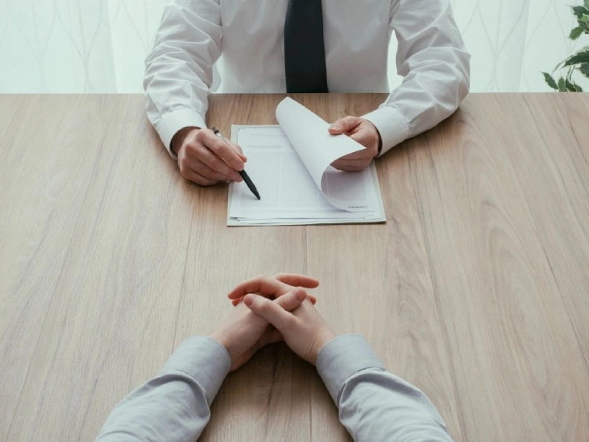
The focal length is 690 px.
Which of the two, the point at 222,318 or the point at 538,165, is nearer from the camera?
the point at 222,318

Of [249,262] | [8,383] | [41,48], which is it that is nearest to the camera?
[8,383]

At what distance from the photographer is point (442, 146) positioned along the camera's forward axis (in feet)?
4.45

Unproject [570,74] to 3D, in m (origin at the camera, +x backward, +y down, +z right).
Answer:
(-2.23, -0.47, 0.88)

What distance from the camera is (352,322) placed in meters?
1.02

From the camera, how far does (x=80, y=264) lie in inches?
43.8

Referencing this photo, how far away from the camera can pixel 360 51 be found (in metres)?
1.60

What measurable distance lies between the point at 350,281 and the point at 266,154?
0.37 metres

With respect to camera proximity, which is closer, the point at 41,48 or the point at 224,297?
the point at 224,297

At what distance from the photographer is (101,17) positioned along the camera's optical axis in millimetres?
2226

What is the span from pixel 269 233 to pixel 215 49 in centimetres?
57

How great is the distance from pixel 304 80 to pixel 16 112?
2.06 feet

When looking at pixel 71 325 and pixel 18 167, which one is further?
pixel 18 167

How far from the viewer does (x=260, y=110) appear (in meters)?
1.45

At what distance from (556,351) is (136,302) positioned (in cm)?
62

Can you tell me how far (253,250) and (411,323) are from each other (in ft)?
0.94

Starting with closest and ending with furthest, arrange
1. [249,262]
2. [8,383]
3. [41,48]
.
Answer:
[8,383], [249,262], [41,48]

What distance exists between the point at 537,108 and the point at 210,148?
0.70m

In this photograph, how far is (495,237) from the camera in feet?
3.80

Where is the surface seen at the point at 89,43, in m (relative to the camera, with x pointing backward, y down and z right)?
(-2.28, -0.58, -0.68)

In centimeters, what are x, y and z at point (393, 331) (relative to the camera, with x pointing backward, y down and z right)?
(-101, 16, 14)

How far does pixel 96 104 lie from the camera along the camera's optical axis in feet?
4.80

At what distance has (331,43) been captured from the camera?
1.59 meters
